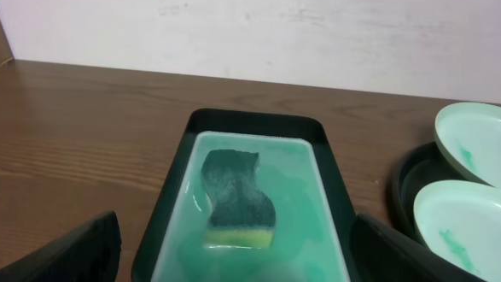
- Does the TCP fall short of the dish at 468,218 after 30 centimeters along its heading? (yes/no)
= No
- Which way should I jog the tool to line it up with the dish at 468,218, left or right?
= right
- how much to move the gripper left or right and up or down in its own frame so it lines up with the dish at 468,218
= 26.2 centimeters to the right, 15.4 centimeters down
